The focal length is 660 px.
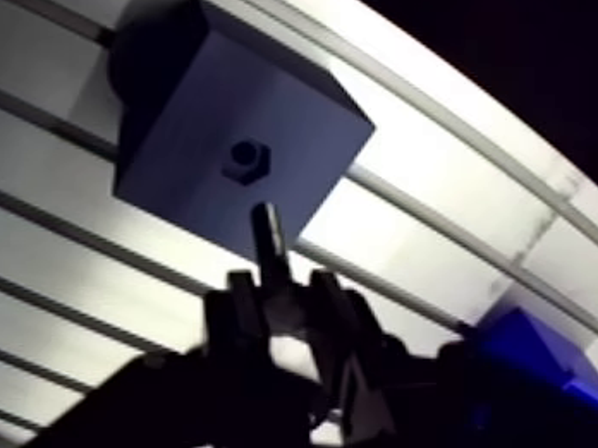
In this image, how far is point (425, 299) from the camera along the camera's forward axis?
0.393 m

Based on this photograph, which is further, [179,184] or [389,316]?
[389,316]

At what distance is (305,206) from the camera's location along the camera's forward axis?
263 mm

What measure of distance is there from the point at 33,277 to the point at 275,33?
0.181m

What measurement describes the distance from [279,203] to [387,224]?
0.383 feet

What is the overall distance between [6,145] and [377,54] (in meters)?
0.185

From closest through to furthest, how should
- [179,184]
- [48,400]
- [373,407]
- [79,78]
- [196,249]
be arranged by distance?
1. [373,407]
2. [179,184]
3. [79,78]
4. [196,249]
5. [48,400]

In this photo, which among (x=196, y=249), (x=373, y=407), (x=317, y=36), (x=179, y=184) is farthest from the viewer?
(x=196, y=249)

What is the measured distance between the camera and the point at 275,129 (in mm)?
244

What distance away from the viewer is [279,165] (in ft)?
0.825

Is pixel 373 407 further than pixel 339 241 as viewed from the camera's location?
No

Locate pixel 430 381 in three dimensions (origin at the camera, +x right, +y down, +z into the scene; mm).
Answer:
(26, 30, 123)

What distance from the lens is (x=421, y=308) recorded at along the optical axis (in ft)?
1.332

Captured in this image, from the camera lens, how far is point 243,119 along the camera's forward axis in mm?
239

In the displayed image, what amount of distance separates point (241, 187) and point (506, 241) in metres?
0.198

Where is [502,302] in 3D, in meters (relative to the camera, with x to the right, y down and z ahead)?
(0.133, 0.049, 0.409)

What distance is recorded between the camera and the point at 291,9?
0.296 metres

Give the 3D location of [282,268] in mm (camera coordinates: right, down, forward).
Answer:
(-5, 13, 186)

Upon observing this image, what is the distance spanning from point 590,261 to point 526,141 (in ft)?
0.365

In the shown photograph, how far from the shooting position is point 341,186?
0.343m

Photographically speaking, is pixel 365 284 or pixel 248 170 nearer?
pixel 248 170

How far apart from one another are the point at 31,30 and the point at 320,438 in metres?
0.321

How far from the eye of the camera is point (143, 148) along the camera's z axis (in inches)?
9.31
